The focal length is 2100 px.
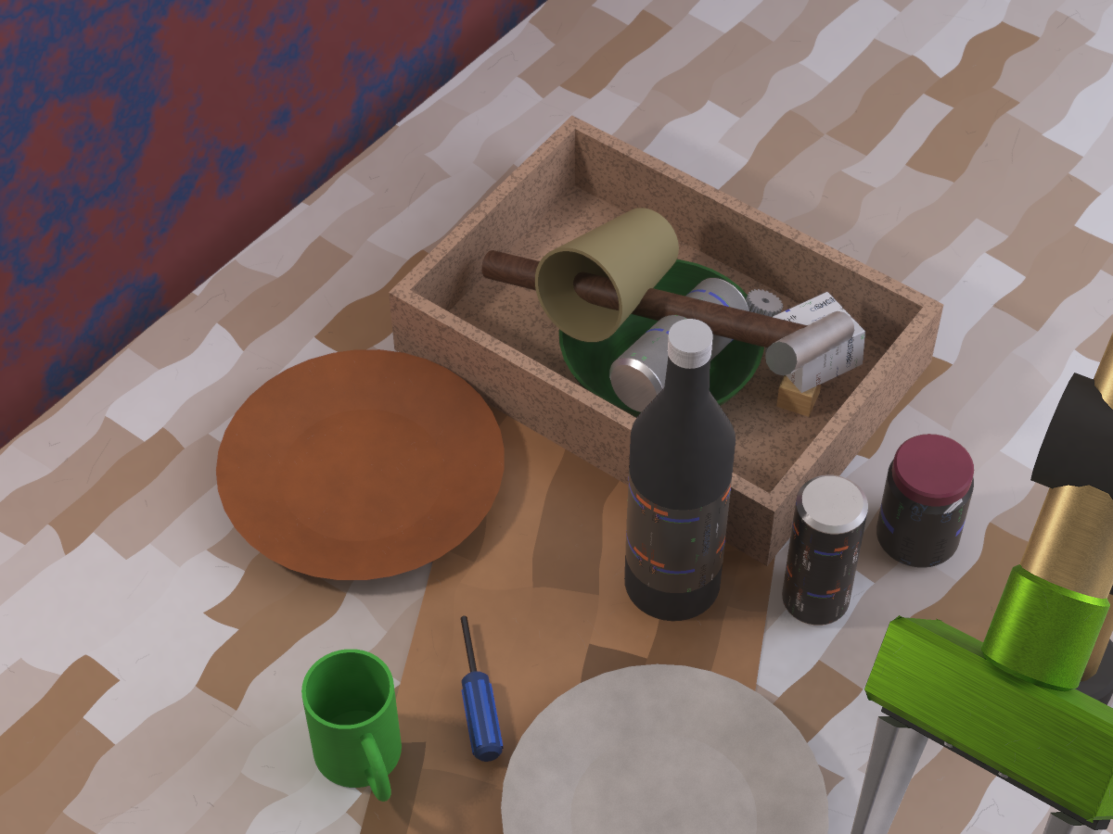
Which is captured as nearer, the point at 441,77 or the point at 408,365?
the point at 408,365

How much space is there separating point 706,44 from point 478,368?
491 millimetres

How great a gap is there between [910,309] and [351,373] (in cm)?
47.1

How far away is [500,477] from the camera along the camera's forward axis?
5.552 ft

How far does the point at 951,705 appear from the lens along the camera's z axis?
1057 mm

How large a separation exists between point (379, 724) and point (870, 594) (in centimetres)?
41.3

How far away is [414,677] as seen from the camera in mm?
1604

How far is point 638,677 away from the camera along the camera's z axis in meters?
1.582

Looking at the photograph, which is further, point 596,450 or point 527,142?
point 527,142

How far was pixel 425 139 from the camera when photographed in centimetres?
196.3

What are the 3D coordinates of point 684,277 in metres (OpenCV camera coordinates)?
(0.110, -0.120, 1.800)

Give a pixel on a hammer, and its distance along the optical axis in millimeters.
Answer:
[722, 319], 1683 millimeters

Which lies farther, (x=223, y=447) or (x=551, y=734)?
(x=223, y=447)

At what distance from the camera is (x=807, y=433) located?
174.4 centimetres

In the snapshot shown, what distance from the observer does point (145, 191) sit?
1.824m

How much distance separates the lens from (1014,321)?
182.4 centimetres

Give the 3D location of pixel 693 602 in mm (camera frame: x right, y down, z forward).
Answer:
(106, 144, 1619)

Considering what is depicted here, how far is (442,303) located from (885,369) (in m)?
0.387

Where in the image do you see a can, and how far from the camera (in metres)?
(824, 549), 1.546 metres
